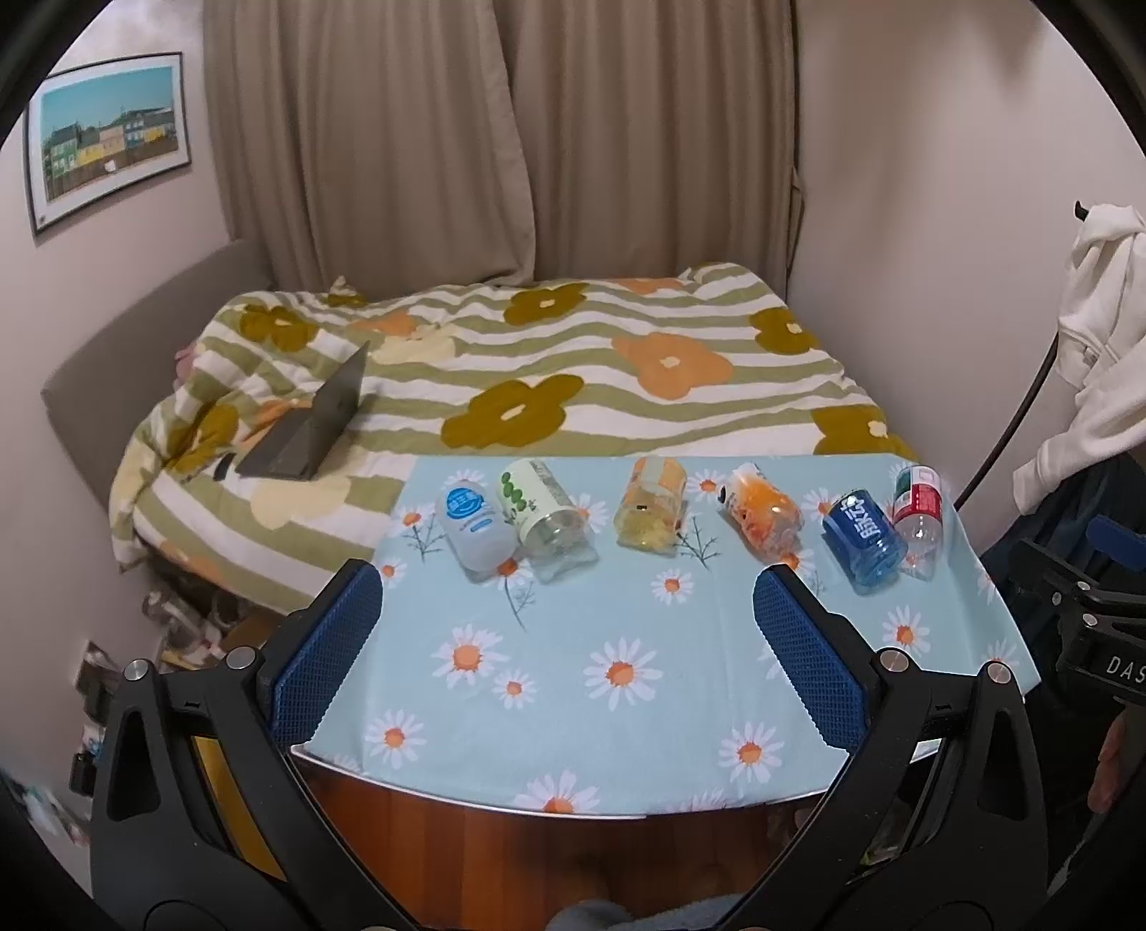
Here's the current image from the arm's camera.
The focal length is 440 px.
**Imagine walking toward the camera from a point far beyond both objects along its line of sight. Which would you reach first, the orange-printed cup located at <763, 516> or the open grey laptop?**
The open grey laptop

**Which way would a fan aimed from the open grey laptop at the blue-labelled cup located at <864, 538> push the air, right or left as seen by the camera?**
Right

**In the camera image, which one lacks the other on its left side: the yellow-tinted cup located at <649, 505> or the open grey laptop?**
The open grey laptop

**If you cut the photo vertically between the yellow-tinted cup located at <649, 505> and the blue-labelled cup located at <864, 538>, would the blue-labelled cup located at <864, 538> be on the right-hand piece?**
Yes

